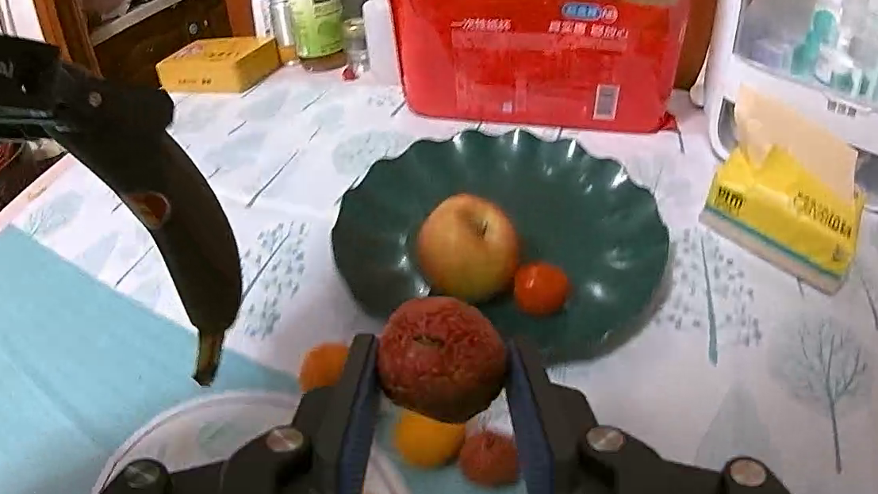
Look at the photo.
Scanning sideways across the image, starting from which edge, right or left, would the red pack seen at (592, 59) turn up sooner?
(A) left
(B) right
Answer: B
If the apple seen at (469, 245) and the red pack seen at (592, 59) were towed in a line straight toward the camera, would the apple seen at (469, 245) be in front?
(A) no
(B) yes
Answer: B
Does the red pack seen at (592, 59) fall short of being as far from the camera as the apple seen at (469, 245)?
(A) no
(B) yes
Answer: A
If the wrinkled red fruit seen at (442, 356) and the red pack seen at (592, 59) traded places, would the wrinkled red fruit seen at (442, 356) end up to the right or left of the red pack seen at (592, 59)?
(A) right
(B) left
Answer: A
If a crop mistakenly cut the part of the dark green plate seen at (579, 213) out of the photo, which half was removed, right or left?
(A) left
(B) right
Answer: B
